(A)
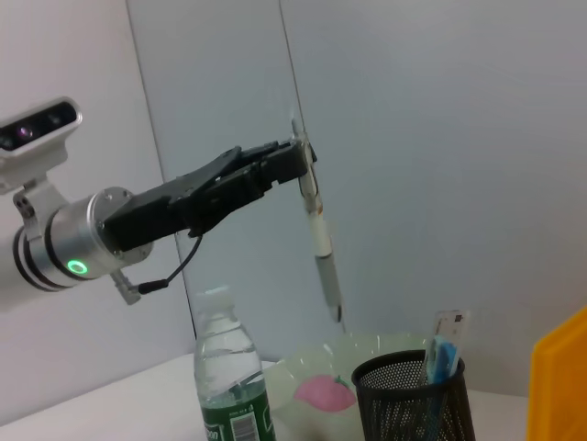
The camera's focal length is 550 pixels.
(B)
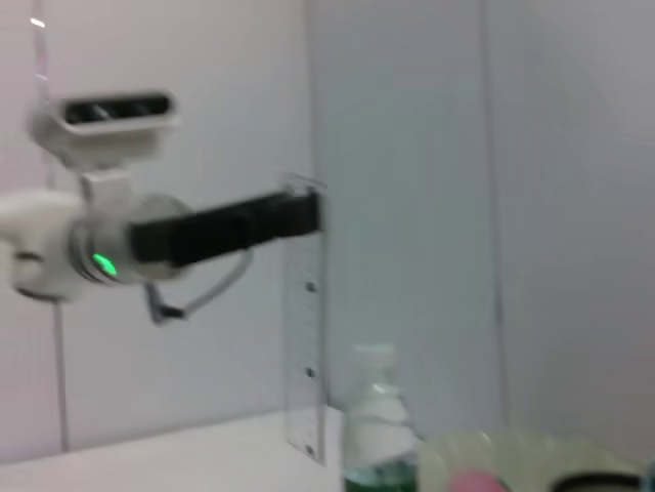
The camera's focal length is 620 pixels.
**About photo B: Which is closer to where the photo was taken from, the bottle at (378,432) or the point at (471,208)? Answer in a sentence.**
Of the bottle at (378,432) and the point at (471,208), the shallower in depth is the bottle at (378,432).

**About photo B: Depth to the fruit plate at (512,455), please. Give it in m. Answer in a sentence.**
Judging by eye, the fruit plate at (512,455) is 0.638 metres from the camera.

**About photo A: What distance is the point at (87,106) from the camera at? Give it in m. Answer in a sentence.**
The range from the camera to the point at (87,106) is 0.950 metres.

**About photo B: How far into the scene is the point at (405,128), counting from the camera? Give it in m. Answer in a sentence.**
The camera sees the point at (405,128) at a depth of 0.835 metres.

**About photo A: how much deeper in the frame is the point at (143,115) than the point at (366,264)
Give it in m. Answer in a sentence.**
The point at (143,115) sits deeper in the scene than the point at (366,264), by 0.327 metres.

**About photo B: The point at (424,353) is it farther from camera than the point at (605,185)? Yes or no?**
Yes

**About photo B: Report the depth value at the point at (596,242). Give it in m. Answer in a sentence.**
The estimated depth of the point at (596,242) from the camera is 0.596 metres.

